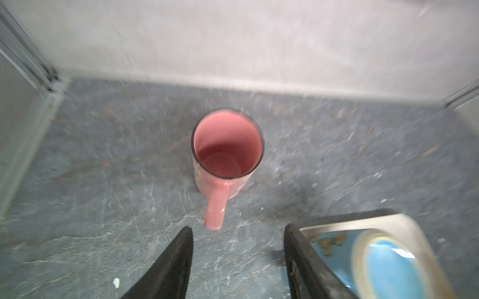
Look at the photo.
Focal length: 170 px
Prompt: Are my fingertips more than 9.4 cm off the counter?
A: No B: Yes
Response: B: Yes

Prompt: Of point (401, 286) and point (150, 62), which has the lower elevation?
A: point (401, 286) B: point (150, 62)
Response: B: point (150, 62)

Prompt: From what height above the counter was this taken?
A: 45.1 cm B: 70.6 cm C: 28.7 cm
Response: C: 28.7 cm

